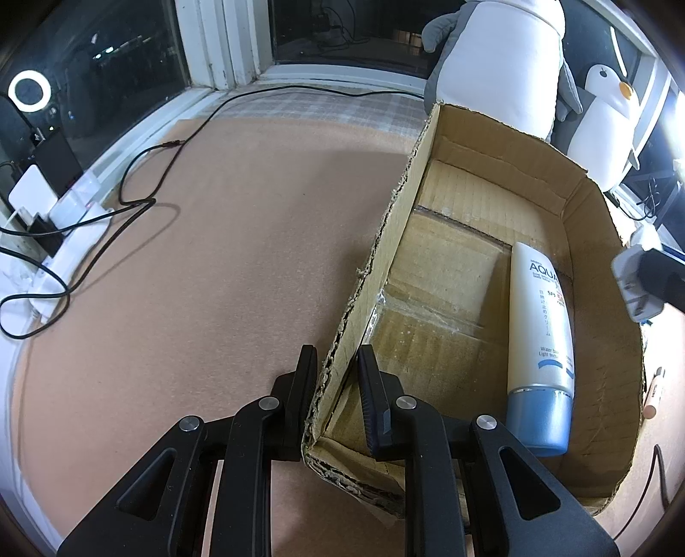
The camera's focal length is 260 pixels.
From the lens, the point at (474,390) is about 12 centimeters away.
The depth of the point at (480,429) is 6 centimeters.
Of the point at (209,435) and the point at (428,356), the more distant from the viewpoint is the point at (428,356).
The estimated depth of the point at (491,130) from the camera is 17 centimeters.
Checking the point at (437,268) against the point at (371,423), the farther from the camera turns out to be the point at (437,268).
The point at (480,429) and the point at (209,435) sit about 8 centimeters from each other.
